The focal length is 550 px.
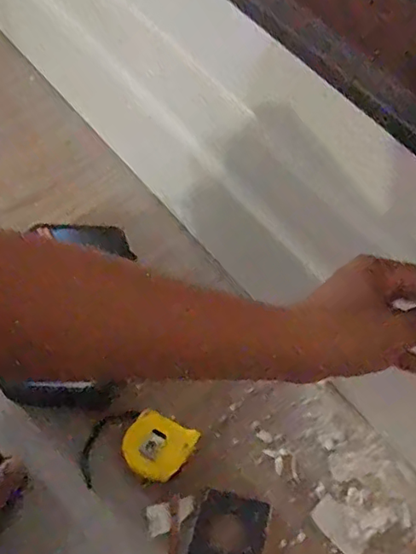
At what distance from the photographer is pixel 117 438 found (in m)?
0.66

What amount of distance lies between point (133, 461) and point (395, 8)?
533mm

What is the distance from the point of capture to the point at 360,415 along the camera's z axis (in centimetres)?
69.9

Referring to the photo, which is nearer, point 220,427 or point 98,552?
point 98,552

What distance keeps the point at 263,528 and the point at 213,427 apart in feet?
0.44

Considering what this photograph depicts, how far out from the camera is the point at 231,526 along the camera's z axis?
64.2 cm

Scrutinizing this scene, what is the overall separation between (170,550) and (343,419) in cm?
26.7

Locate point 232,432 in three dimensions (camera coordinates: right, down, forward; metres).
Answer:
(0.030, 0.198, 0.691)

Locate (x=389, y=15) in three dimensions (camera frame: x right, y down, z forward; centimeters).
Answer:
(15.3, -22.0, 49.5)

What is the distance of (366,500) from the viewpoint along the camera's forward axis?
2.139 ft

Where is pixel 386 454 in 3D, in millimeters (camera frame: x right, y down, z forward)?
(220, 221, 676)

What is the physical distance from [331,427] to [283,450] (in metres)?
0.07

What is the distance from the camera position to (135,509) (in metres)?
0.65

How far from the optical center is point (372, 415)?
27.31 inches

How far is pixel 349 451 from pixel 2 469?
422 mm

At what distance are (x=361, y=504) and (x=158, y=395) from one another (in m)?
0.28

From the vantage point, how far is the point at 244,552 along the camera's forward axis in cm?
62.6

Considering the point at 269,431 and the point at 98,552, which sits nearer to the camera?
the point at 98,552

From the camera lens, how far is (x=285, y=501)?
65.4cm

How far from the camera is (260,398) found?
2.325ft
